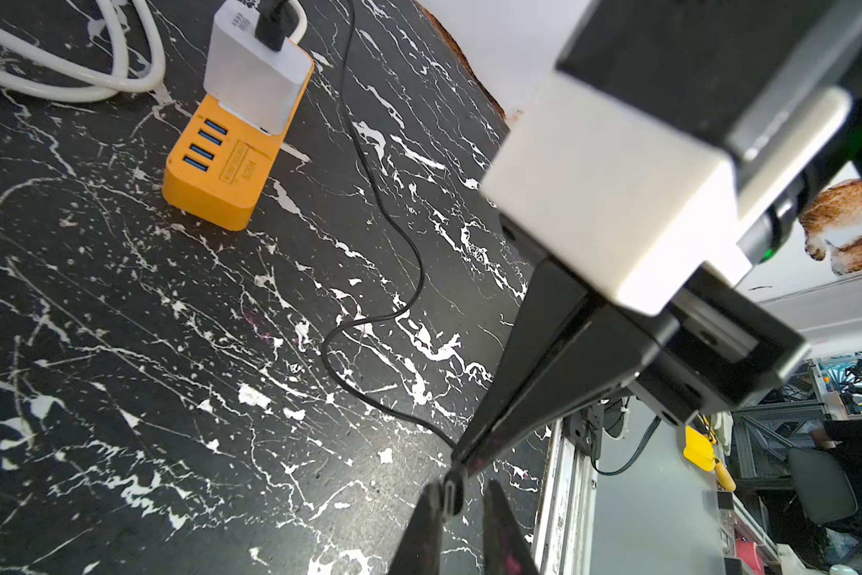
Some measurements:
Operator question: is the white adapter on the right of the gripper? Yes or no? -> no
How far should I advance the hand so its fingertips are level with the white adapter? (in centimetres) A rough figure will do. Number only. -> 19
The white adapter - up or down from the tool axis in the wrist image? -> up
